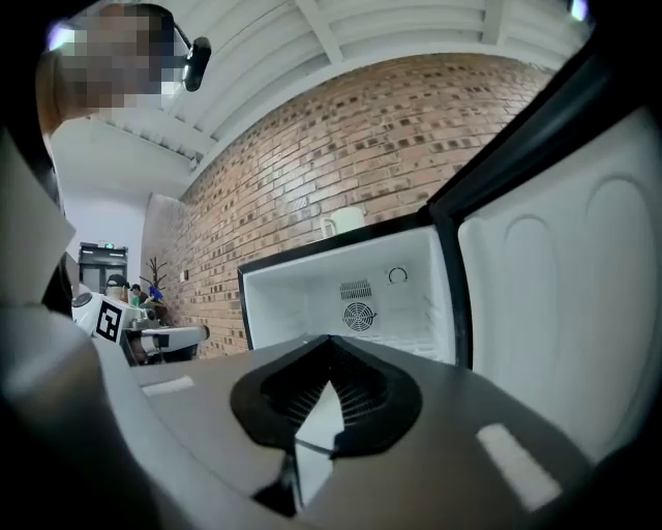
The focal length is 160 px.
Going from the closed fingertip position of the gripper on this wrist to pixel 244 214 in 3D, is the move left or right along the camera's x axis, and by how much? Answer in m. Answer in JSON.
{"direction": "left", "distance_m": 0.514}

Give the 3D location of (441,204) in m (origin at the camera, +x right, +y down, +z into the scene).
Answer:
(0.103, -0.052, 0.126)

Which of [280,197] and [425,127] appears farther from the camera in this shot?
[280,197]

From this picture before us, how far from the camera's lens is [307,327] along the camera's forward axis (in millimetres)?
472

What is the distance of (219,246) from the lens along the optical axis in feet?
3.08

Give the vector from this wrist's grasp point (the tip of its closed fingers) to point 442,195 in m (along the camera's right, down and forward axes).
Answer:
(0.111, -0.114, 0.017)

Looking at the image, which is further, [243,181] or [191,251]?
[191,251]

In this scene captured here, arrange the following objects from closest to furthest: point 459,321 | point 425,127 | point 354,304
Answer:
point 459,321
point 354,304
point 425,127

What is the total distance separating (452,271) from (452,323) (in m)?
0.08

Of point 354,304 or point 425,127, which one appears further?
point 425,127

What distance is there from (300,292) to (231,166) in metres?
1.18

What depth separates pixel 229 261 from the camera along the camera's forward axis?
2.899ft

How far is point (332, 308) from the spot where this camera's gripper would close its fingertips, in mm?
358

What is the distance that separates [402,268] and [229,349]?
3.775 ft

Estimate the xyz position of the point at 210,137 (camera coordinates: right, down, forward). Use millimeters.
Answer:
(-1370, -1392, 1229)

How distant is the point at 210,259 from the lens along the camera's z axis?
3.232ft

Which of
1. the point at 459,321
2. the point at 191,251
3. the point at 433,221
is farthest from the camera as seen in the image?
the point at 191,251

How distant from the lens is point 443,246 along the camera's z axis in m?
0.14

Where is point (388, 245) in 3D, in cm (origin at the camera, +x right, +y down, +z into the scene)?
(8.3, -2.1, 22.0)

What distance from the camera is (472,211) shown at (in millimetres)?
98

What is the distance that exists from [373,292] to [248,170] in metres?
1.06

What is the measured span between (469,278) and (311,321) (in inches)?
17.79

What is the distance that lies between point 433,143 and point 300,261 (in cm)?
70.1

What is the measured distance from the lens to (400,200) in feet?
1.74

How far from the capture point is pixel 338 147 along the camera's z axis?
2.096ft

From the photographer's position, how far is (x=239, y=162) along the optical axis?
3.090 feet

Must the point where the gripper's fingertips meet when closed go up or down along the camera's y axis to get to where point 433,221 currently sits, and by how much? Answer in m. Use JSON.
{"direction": "up", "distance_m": 0.096}
